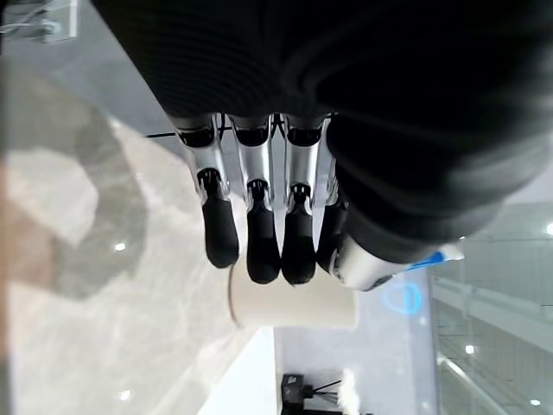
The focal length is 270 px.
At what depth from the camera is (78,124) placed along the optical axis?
13.0cm

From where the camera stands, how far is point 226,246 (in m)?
0.13

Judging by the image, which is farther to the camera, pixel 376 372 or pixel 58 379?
pixel 376 372

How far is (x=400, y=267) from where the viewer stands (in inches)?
3.56

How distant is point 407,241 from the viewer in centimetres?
7.0

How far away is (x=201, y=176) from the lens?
130 mm

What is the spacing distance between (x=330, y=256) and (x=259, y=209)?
0.150 feet

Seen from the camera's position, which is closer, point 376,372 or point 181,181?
point 181,181

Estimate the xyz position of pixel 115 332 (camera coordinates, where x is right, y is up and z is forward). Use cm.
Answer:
(-9.0, -5.8, 14.6)

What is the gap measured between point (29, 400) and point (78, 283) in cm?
4.8

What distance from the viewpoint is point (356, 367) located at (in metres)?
0.62

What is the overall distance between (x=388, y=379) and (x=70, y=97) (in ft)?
2.38

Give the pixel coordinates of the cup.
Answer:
(294, 309)

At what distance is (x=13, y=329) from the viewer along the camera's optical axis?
0.331 feet

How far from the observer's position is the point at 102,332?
0.14 m

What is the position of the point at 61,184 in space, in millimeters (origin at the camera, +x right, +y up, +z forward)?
(-98, 18, 121)

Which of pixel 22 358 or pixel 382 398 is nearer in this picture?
pixel 22 358

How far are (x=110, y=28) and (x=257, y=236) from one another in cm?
9.4
